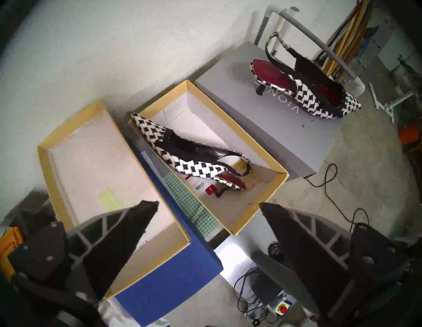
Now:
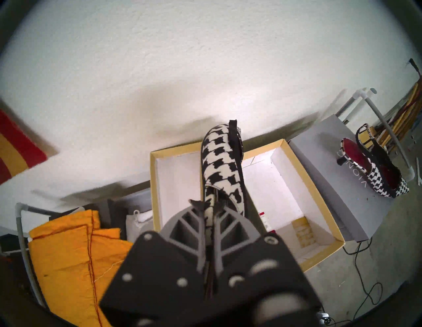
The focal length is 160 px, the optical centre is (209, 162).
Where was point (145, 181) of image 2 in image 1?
hidden
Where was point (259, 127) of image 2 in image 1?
[163, 76]
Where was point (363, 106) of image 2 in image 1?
[288, 29]
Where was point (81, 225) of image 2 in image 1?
[11, 243]
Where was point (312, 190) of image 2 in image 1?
[235, 132]
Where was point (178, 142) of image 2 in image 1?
[62, 122]
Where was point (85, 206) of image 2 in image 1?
[10, 224]
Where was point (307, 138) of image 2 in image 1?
[217, 73]
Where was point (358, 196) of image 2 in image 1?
[290, 123]
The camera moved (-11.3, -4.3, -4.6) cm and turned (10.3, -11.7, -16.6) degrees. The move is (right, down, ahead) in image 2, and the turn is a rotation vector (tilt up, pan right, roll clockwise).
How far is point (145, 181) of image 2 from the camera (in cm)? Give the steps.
Same point in image 1: hidden, so can't triangulate
Estimated depth ≈ 46.0 cm
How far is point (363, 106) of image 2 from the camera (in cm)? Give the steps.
Same point in image 1: (288, 29)
Lens distortion: too large to triangulate
Estimated depth ≈ 45.6 cm
